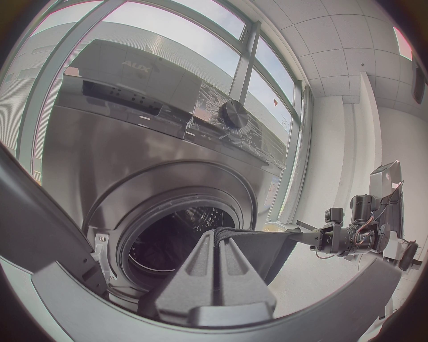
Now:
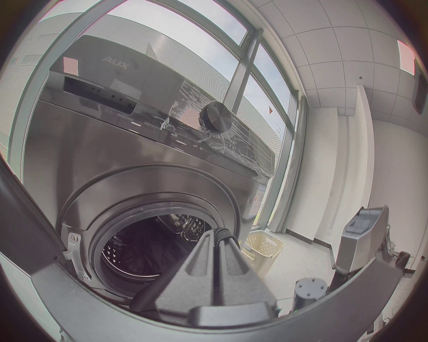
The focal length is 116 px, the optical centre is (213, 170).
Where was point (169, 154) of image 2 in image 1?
[194, 151]
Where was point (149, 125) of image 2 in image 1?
[175, 124]
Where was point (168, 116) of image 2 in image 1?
[193, 116]
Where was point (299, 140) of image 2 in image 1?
[306, 131]
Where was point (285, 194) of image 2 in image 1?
[295, 185]
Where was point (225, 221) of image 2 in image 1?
[244, 212]
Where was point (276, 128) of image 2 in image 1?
[281, 120]
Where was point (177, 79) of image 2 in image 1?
[197, 80]
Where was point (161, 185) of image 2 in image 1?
[187, 180]
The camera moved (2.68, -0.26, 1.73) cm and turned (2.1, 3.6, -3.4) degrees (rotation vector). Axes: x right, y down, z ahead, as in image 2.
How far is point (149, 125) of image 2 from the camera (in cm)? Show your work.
Match in image 1: (175, 124)
Lens distortion: too large to triangulate
Depth ≈ 14.4 cm
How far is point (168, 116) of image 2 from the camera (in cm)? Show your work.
Match in image 1: (193, 116)
Lens distortion: too large to triangulate
Depth ≈ 15.0 cm
